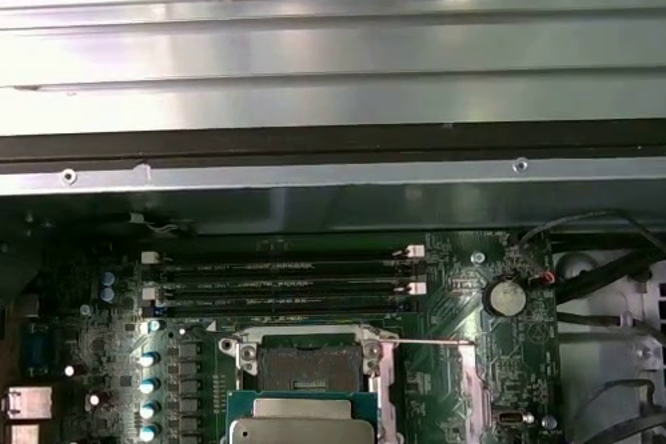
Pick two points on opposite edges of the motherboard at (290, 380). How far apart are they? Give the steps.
Actual size ≈ 30.4 cm
Endpoints: (19, 380), (559, 380)
Apparent size = 559 − 19 = 540 px
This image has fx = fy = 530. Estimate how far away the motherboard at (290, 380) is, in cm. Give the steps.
Distance from the camera = focal length × actual size ÷ apparent size = 530 × 30.4 ÷ 540 = 29.8 cm
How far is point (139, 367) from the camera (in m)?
0.30
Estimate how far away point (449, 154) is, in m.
0.16
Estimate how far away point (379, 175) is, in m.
0.16
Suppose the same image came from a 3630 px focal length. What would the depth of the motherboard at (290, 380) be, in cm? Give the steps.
Distance from the camera = focal length × actual size ÷ apparent size = 3630 × 30.4 ÷ 540 = 204.4 cm
